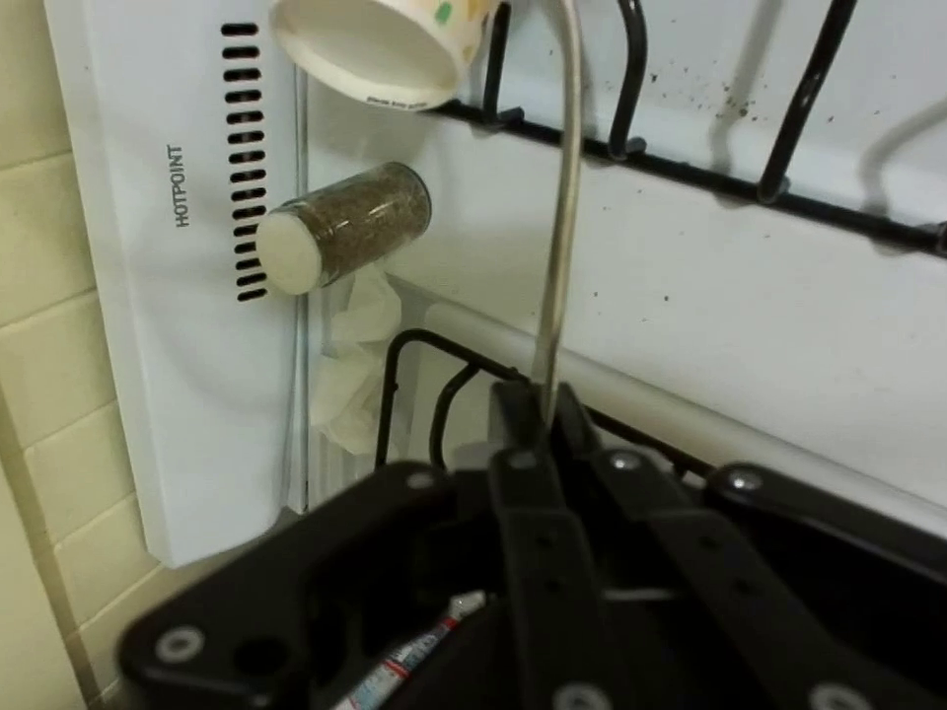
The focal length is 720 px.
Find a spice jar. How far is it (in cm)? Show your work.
Pixel: (353, 222)
Edge pixels: (327, 185), (359, 269)
Size in pixels = sqrt((359 - 327)**2 + (269 - 185)**2) = 90 px
Actual size ~ 4.1 cm
Distance = focal length * actual size / size in pixels = 720 * 4.1 / 90 = 32.8 cm
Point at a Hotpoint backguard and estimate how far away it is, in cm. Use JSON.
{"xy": [185, 315], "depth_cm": 41.5}
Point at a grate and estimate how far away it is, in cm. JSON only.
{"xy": [697, 177], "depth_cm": 29.7}
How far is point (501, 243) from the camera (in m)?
0.357
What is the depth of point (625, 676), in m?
0.073
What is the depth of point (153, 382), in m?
0.427
